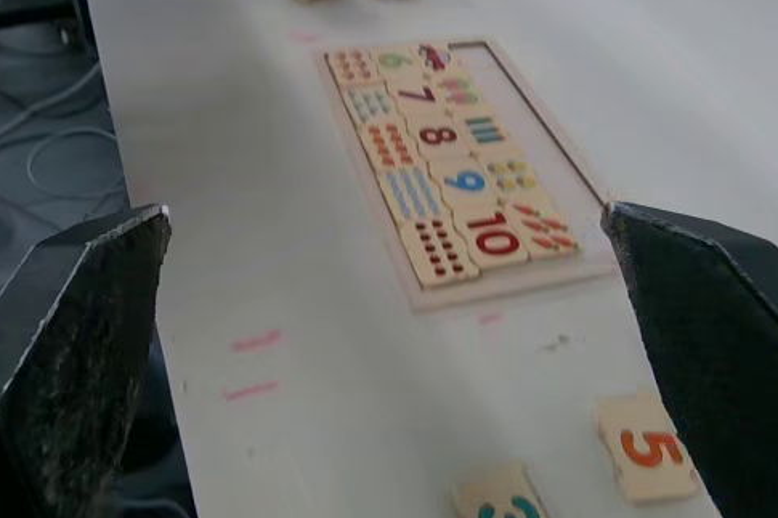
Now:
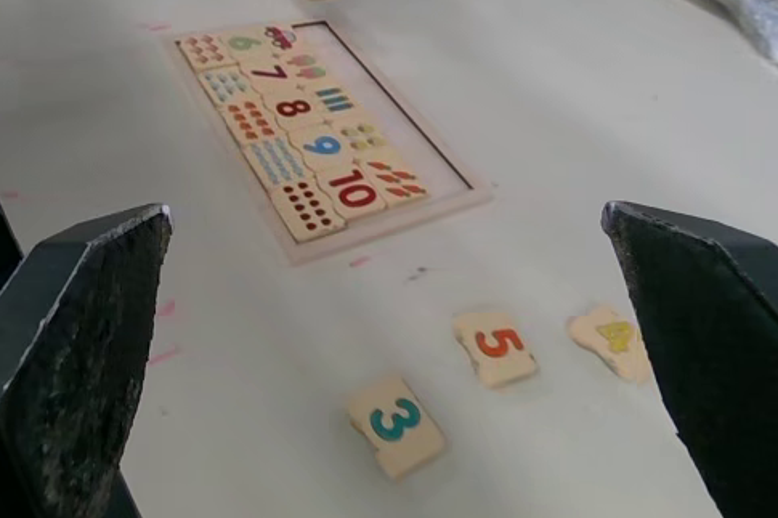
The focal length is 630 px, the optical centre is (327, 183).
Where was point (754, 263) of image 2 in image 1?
on the gripper
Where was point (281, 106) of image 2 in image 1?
[425, 132]
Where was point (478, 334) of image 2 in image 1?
[625, 433]
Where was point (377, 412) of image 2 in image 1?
[488, 509]
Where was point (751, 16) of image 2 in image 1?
out of view
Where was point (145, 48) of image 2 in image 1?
[292, 61]
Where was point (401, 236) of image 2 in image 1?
[543, 296]
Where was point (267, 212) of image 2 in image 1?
[394, 249]
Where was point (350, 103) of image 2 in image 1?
[502, 135]
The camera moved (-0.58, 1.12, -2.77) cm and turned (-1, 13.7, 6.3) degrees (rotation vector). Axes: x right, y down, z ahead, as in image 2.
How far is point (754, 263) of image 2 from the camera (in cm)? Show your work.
Match in image 1: it moves with the camera, so can't triangulate
Depth ≈ 7.0 cm
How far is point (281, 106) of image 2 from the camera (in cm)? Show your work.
Match in image 1: (425, 132)
Lens distortion: small
With the camera's turn undone = (425, 132) rotated by (1, -13.7, -6.3) degrees = (267, 119)
Parallax in x = 267 - 281 = -14 px
Pixels from centre = 267 - 327 = -60 px
Depth = (focal length · move right - pixels from centre · move ahead) / parallax = (630 · (-0.58) - (-60) · (-2.77)) / (-14) = (-365.4 - 166.2) / (-14) = -531.6 / (-14) = 38.0 cm
